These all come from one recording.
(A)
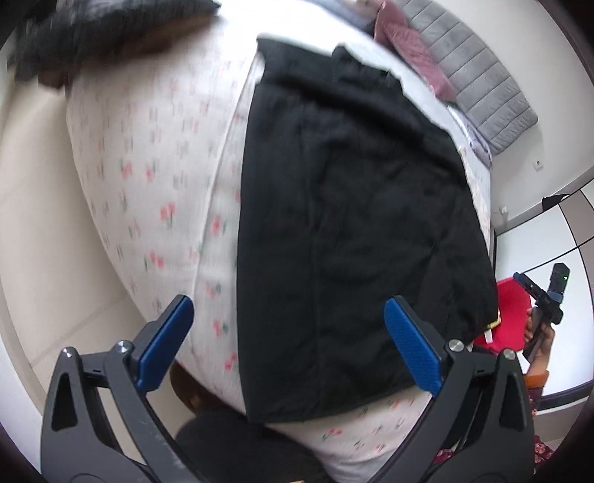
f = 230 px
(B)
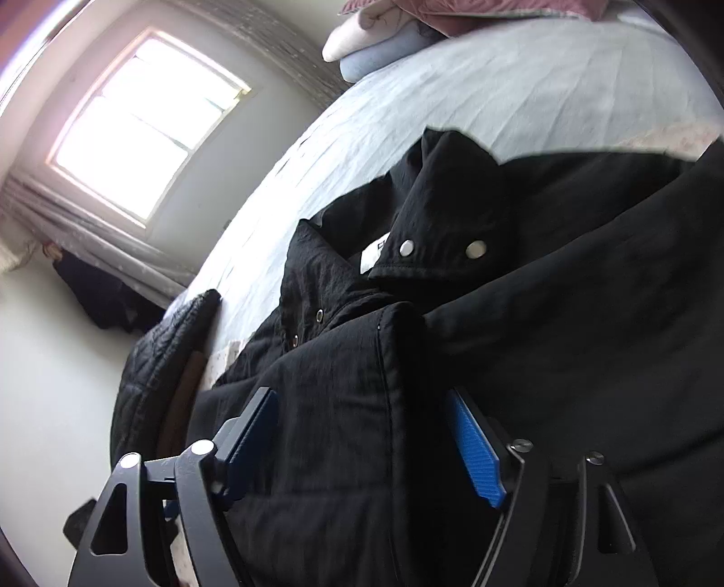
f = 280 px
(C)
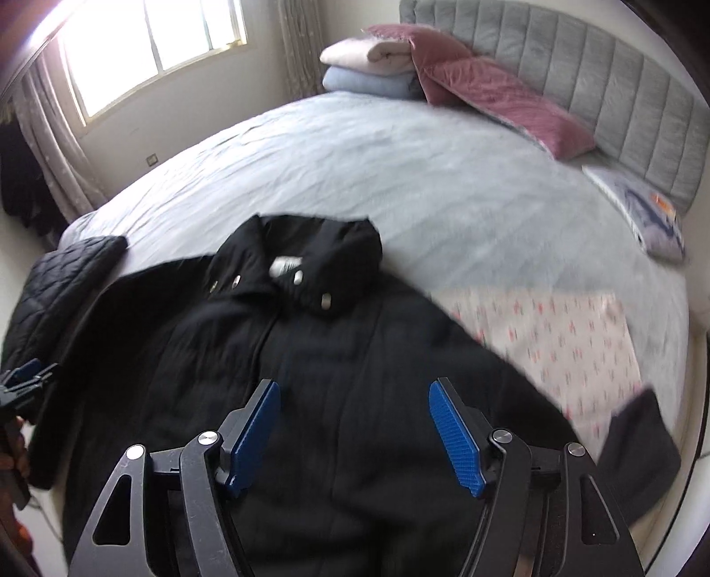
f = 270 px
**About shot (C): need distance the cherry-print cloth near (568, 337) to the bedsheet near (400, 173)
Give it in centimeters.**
That's roughly 46.1 cm.

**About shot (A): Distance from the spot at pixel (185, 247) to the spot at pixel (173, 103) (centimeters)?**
That's roughly 19.4 cm.

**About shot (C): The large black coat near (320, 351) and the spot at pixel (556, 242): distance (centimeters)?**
They're about 45.9 cm apart.

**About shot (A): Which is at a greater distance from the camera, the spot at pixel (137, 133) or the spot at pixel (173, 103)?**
Looks like the spot at pixel (173, 103).

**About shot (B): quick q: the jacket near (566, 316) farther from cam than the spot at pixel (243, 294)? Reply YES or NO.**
NO

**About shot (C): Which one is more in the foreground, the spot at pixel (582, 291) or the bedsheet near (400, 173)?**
Looks like the spot at pixel (582, 291).

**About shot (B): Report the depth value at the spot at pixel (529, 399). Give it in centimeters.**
Roughly 10.3 cm from the viewpoint.

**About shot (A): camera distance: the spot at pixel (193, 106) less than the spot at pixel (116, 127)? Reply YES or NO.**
NO

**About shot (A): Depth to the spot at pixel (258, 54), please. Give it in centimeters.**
31.8 cm.

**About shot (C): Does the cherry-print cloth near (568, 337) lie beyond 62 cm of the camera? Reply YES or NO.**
NO

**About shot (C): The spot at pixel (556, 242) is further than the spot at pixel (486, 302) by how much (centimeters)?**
Close to 5.4 cm.

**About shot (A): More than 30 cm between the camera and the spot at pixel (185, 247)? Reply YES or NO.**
NO

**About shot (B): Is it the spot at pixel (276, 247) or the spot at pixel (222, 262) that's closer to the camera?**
Looks like the spot at pixel (276, 247).

